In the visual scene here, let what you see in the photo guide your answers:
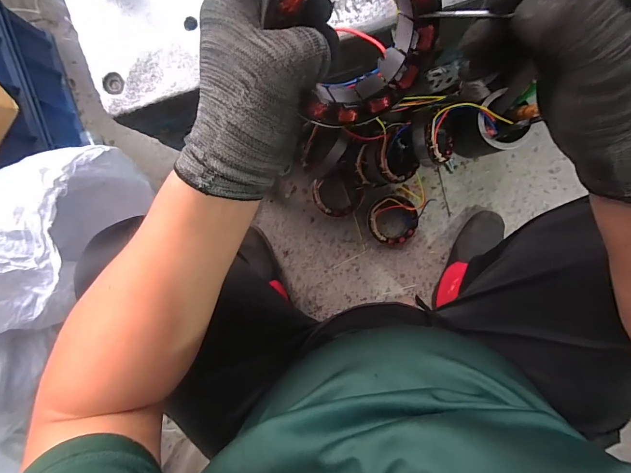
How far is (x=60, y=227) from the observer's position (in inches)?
24.32

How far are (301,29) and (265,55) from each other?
0.029 metres

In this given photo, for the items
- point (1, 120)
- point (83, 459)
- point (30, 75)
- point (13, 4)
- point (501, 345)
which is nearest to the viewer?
point (83, 459)

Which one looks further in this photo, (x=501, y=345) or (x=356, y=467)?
(x=501, y=345)

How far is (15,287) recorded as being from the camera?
44.3 cm

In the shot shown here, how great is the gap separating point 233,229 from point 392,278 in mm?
626

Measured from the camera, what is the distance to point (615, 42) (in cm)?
15.2

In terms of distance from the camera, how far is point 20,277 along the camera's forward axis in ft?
1.450

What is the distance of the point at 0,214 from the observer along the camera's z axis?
0.407m

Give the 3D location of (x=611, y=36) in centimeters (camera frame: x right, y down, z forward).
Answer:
(13.3, -9.0, 15.2)

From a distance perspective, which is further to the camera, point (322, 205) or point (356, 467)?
point (322, 205)

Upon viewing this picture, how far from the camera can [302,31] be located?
19.3cm

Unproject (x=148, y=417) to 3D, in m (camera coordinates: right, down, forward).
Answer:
(-0.147, 0.160, 0.300)

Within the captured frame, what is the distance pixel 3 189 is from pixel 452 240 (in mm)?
820

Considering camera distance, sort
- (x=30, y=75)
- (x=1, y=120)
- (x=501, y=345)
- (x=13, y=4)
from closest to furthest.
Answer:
1. (x=501, y=345)
2. (x=1, y=120)
3. (x=30, y=75)
4. (x=13, y=4)

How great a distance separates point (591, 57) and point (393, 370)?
0.877 feet

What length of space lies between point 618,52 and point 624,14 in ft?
0.053

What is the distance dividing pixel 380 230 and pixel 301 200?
20.1 centimetres

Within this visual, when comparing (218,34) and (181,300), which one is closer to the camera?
(218,34)

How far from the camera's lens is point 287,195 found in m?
0.799

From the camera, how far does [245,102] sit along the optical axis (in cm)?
19.2

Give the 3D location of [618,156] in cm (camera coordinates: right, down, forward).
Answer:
(16.6, -4.4, 18.5)

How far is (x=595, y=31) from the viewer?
0.153m
